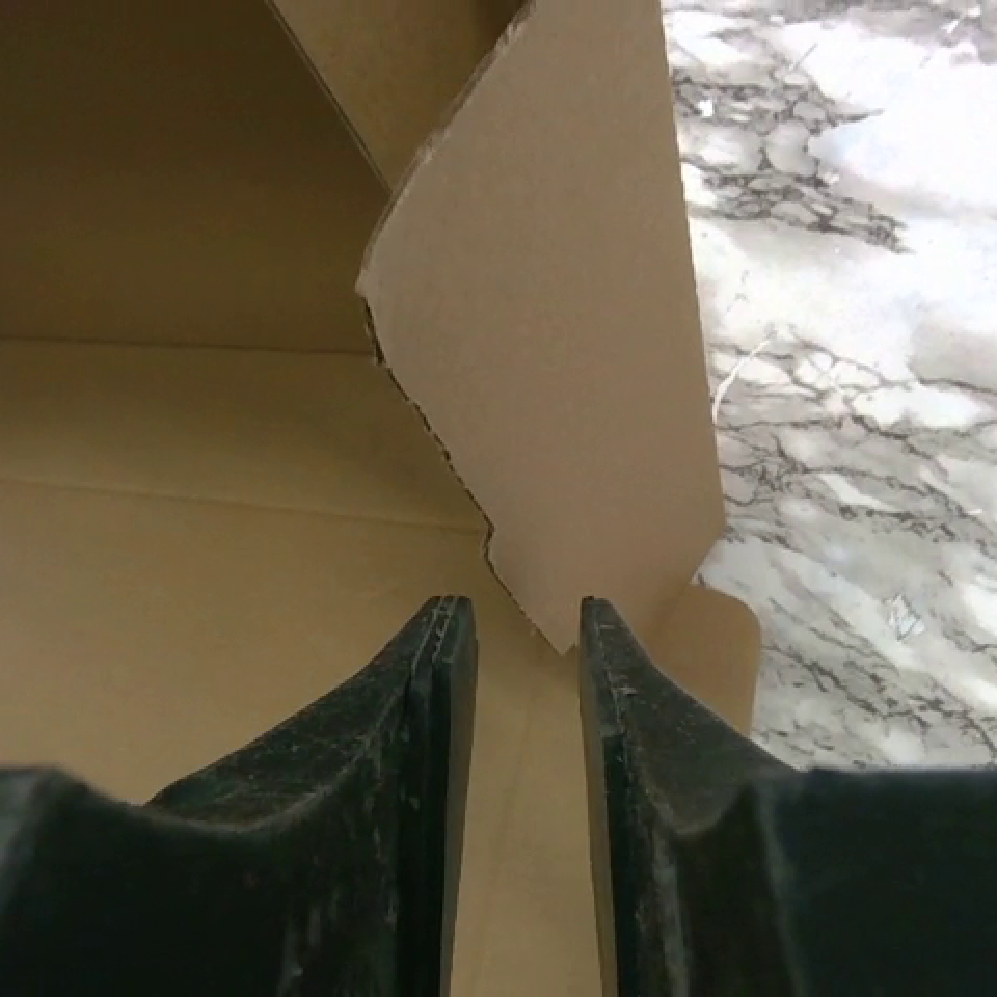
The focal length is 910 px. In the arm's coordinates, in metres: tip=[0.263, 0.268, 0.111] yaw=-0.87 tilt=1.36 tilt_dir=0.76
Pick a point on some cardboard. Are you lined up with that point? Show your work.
Cardboard: pixel (57, 223)
Where the gripper would land if it went straight down: (624, 744)
Gap right in the image ~ -0.149 m
Gap up in the image ~ 0.141 m
Image right, in the arm's axes = (cos(yaw), sin(yaw)) = (cos(-0.87), sin(-0.87)) = (0.645, -0.764)
Image up, in the arm's axes = (-sin(yaw), cos(yaw)) = (0.764, 0.645)
Move = gap right * image right + gap up * image up = -0.149 * (0.645, -0.764) + 0.141 * (0.764, 0.645) = (0.012, 0.205) m
Goal = tip + move = (0.263, 0.268) + (0.012, 0.205) = (0.275, 0.473) m
Distance to move = sqrt(0.012**2 + 0.205**2) = 0.205 m
Lined up (within 0.02 m)? 0.205 >= 0.02, so no
